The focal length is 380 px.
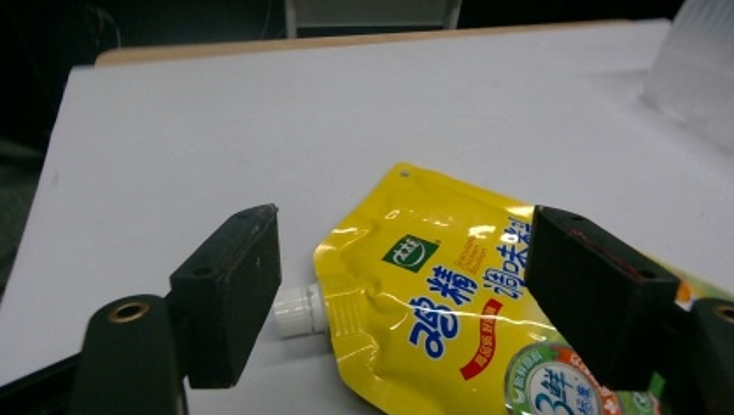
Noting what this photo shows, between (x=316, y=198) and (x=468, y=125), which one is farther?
(x=468, y=125)

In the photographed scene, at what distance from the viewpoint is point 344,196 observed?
24.2cm

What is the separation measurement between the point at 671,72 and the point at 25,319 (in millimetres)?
495

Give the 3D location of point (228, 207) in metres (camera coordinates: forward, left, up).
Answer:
(0.229, 0.084, 0.000)

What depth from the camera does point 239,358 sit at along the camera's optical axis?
0.074m

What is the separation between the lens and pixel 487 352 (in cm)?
15.2

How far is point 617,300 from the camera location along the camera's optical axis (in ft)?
0.230

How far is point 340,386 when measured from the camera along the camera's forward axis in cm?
15.9

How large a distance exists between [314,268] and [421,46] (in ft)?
1.084

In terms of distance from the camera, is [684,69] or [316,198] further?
[684,69]

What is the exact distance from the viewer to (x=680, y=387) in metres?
0.062

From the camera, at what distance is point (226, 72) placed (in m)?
0.355

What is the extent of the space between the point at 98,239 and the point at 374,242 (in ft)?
0.492

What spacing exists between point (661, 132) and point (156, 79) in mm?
448

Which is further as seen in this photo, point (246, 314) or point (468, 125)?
point (468, 125)

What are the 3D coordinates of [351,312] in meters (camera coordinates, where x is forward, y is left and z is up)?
(0.166, 0.007, -0.046)

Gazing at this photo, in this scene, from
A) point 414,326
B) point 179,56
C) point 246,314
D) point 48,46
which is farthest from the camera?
point 48,46

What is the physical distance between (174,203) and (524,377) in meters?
0.207

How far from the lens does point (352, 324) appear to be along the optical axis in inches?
6.44

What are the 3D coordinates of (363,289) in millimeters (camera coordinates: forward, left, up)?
(172, 2, -37)

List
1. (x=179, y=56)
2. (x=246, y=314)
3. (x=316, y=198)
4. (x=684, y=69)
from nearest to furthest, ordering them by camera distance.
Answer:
(x=246, y=314) → (x=316, y=198) → (x=684, y=69) → (x=179, y=56)

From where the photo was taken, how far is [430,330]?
0.158m

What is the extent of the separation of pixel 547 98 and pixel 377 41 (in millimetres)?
202
